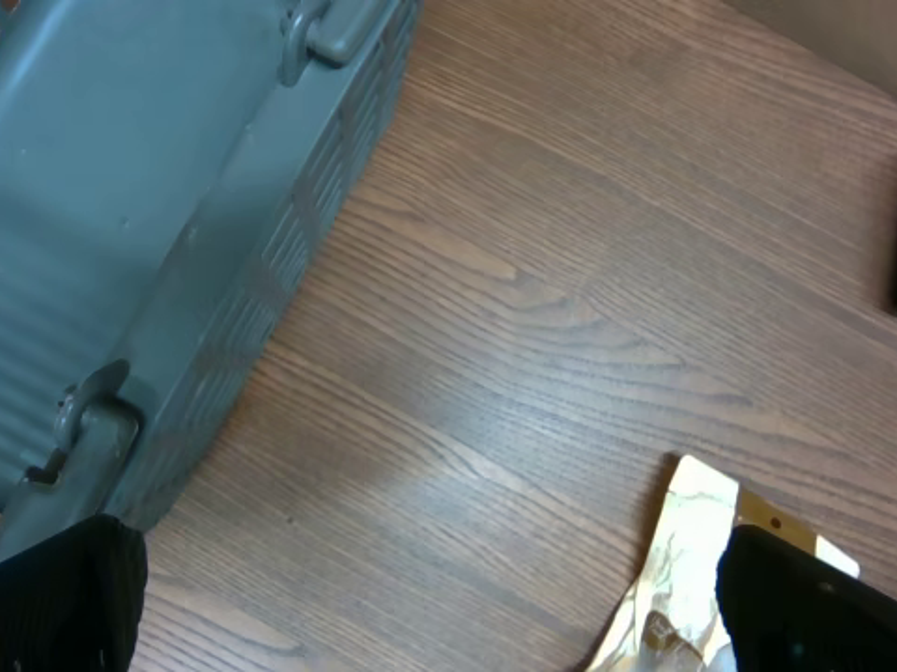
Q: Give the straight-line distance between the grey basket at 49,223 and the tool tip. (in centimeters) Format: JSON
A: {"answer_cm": 40.2}
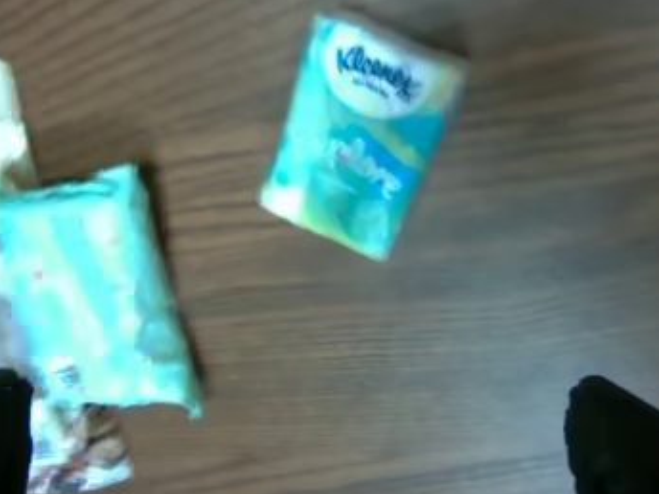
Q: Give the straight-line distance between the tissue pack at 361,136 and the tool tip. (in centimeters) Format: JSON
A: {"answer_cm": 12.5}
